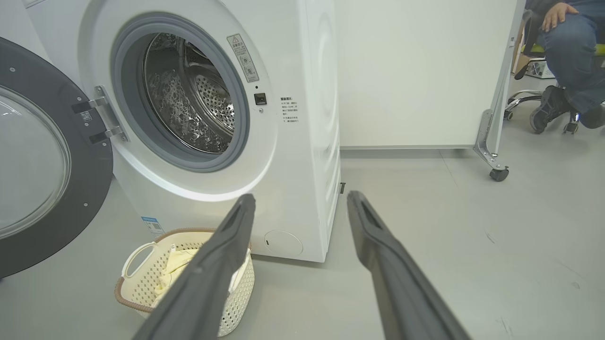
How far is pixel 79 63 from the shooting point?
46.6 cm

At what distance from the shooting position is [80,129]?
1.592 ft

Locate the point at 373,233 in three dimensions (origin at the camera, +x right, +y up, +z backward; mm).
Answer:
(27, -25, -90)

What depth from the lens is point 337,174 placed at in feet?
2.692

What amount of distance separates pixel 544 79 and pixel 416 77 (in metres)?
2.187

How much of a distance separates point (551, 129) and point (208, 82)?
163.5 centimetres

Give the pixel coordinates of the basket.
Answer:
[142, 293]

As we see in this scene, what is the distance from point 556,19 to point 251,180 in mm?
1398

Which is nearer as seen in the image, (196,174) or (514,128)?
(196,174)

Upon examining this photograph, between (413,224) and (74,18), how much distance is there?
955mm

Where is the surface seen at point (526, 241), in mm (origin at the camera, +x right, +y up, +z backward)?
(621, -201, -626)

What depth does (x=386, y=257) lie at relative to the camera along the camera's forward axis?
80 millimetres

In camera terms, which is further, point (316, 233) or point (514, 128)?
point (514, 128)

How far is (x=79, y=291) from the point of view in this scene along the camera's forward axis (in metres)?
0.663

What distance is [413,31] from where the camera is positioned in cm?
82.9

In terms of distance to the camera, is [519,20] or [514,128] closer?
[519,20]

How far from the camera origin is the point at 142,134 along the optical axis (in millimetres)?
557

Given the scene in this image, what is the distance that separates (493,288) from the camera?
0.528m
